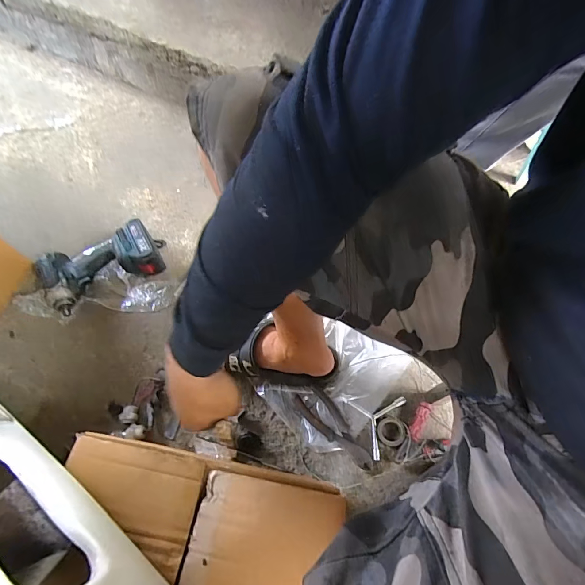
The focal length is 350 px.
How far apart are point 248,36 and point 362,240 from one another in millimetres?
905

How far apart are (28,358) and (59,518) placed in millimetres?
448

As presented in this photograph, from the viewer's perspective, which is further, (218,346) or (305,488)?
(305,488)

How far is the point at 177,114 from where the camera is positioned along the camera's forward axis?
1.027 metres

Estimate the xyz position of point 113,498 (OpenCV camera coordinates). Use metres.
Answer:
(-0.214, 0.246, 0.416)

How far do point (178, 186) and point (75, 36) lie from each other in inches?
26.18

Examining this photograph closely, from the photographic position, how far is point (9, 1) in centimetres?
110.2

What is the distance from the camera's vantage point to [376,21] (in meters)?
0.167

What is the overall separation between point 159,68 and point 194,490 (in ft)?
3.498

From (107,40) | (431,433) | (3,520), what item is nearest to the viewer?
(3,520)

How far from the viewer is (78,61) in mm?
1145

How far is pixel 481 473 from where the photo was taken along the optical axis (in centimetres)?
27.0

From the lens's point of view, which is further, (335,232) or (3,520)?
(3,520)

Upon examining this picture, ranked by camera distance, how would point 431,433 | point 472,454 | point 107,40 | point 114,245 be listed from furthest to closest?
point 107,40 > point 114,245 > point 431,433 > point 472,454

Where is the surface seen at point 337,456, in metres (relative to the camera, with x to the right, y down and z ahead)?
(0.079, 0.288, 0.613)

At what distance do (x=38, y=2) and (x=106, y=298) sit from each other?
38.55 inches

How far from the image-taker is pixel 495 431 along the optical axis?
0.296 meters

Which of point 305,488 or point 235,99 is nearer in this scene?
point 235,99

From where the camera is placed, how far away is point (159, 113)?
1033 millimetres

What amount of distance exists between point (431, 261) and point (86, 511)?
43.8 cm

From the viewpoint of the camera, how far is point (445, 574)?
21.5cm

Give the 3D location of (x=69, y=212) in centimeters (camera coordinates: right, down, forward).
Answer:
(-55.1, -19.8, 86.2)

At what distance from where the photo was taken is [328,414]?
2.054 ft
